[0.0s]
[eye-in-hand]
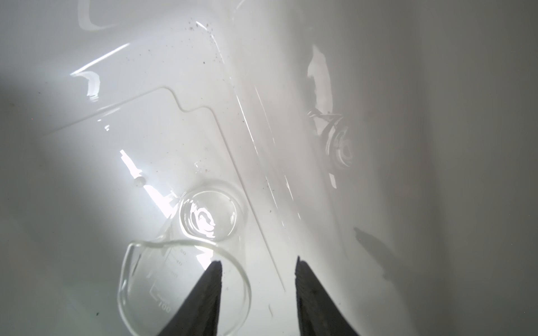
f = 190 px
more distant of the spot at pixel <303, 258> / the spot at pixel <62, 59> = the spot at pixel <303, 258>
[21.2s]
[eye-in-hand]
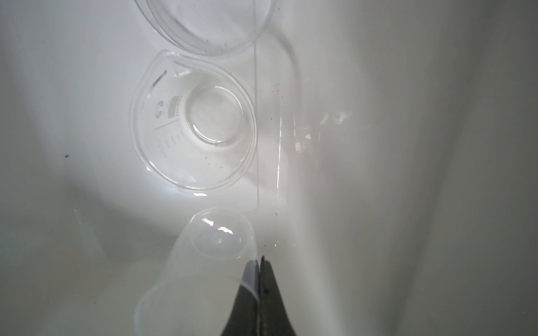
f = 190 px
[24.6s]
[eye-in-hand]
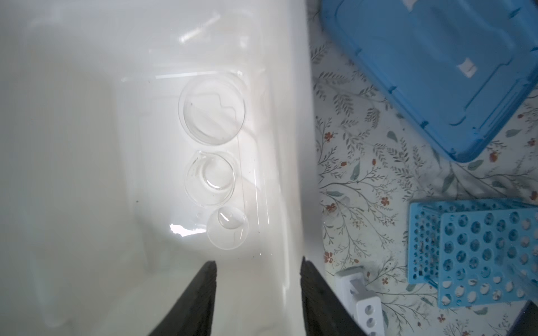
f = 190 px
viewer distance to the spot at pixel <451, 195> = 317 mm
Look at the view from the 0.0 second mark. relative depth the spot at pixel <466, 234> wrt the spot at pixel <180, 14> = 74 mm
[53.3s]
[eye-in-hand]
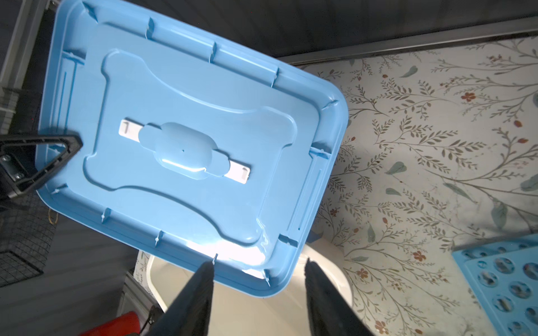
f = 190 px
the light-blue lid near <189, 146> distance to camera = 197 mm
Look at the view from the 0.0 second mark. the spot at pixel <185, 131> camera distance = 138 mm
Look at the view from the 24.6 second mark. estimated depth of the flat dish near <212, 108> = 273 mm
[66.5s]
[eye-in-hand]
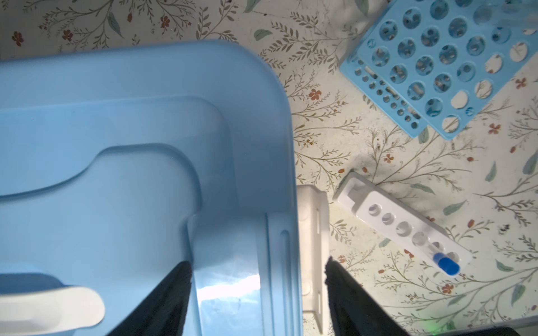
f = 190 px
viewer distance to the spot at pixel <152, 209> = 90 mm
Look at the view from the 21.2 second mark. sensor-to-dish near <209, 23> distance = 134 mm
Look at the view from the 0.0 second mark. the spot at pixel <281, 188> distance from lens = 156 mm
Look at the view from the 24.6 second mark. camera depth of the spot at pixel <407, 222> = 313 mm
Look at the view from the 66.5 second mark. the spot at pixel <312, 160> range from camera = 261 mm
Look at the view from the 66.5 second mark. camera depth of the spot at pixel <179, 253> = 92 mm
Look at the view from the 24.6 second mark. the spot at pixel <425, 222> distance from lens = 307 mm
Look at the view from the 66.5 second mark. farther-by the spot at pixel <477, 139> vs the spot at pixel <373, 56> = 54 mm
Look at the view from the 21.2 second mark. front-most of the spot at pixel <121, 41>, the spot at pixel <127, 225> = the spot at pixel <121, 41>
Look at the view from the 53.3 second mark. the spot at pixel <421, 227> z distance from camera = 303 mm
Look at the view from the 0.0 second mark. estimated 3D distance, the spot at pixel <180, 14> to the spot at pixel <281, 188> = 134 mm
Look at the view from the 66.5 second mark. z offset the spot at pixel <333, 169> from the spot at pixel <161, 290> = 188 mm
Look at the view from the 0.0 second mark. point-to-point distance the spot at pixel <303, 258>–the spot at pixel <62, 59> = 227 mm
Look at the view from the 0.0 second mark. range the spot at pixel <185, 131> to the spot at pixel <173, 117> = 12 mm
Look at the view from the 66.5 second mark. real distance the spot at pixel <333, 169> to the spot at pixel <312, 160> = 32 mm
